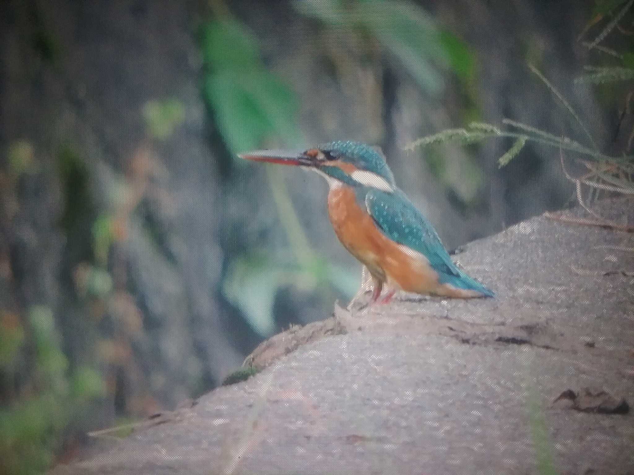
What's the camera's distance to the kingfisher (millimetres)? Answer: About 500 millimetres.
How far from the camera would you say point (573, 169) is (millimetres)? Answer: About 509 millimetres.
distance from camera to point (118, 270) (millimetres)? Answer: About 507 millimetres.
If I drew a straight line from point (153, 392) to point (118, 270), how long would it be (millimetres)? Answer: About 69 millimetres.
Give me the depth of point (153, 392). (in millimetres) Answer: About 505 millimetres.
